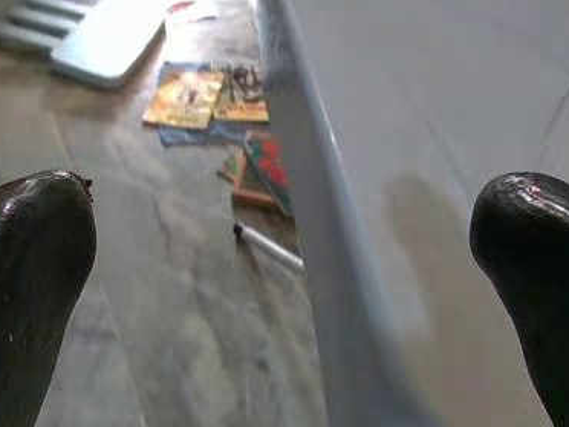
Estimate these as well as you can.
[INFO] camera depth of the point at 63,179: 9.1 cm
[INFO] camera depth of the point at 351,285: 13.9 cm
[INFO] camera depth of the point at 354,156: 15.8 cm
